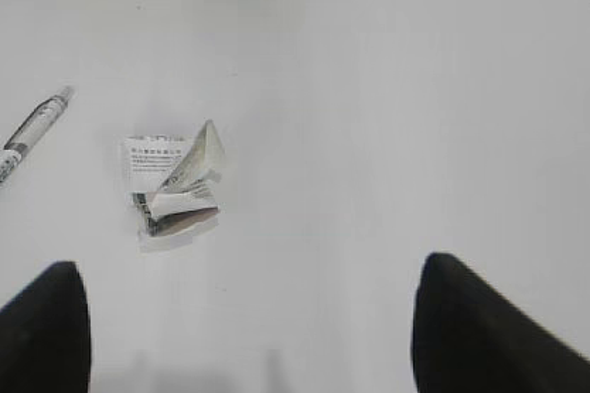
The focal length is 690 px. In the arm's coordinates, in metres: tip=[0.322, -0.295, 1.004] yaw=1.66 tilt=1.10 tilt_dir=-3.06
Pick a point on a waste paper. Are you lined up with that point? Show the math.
Waste paper: pixel (174, 185)
Going straight down, the gripper lands: below the picture
Error right in the picture ≈ -0.039 m
Error up in the picture ≈ 0.180 m
Picture right, in the arm's axes = (cos(yaw), sin(yaw)) = (cos(1.66), sin(1.66)) = (-0.089, 0.996)
Picture up, in the arm's axes = (-sin(yaw), cos(yaw)) = (-0.996, -0.089)
Move = error right × picture right + error up × picture up = -0.039 × (-0.089, 0.996) + 0.180 × (-0.996, -0.089) = (-0.176, -0.055) m
Goal = tip + move = (0.322, -0.295) + (-0.176, -0.055) = (0.146, -0.350) m
Distance to move = √((-0.176)² + (-0.055)²) = 0.184 m
Lined up (within 0.02 m)? 0.184 ≥ 0.02, so no
